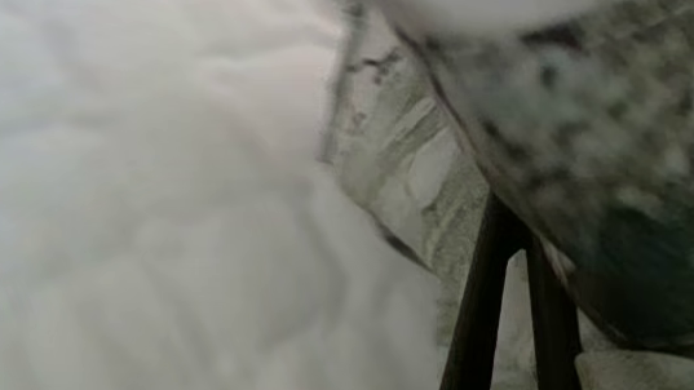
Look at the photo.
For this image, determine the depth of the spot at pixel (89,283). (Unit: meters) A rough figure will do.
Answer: 0.36
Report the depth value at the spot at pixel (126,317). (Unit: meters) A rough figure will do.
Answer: 0.36
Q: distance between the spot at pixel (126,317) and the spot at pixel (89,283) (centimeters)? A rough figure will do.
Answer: 2
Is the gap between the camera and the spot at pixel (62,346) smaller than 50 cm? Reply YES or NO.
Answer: YES
